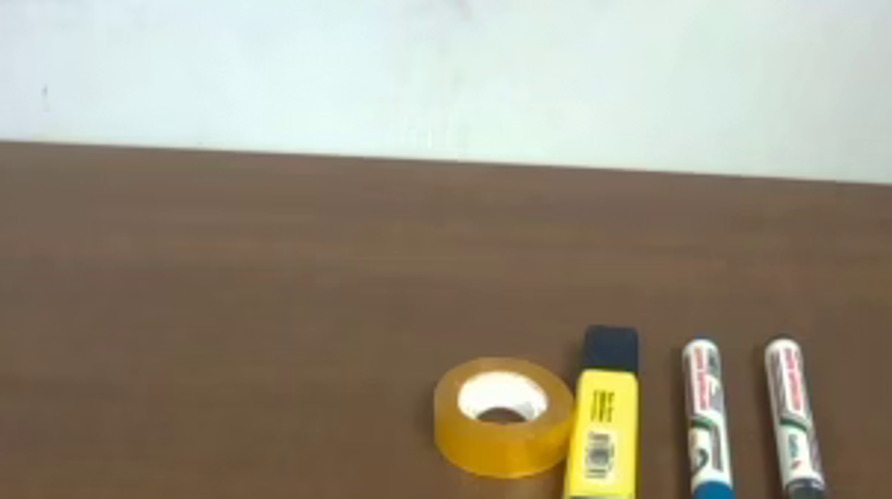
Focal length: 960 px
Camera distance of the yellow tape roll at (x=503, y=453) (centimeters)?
about 36.7 cm
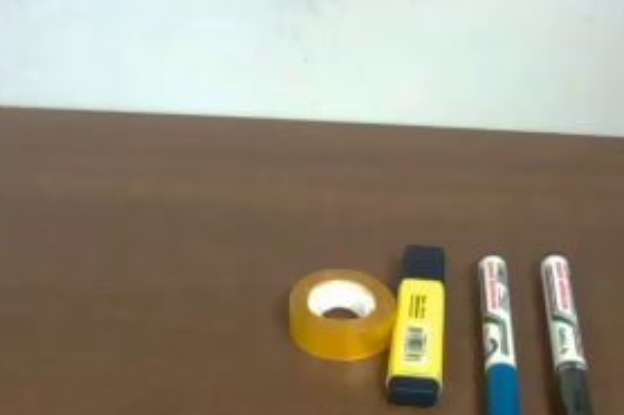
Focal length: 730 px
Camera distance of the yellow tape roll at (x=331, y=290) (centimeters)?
about 39.1 cm
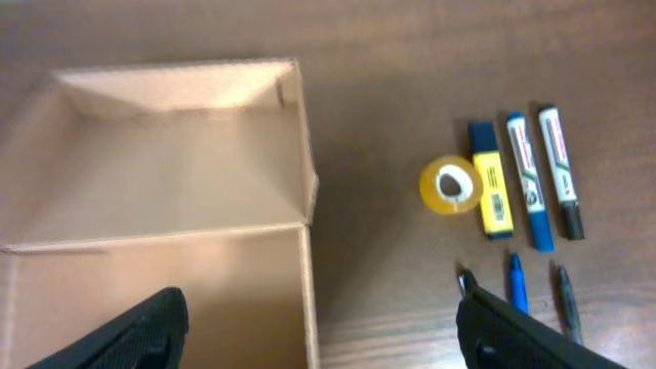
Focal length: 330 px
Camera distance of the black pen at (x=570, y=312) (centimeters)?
about 31.2 cm
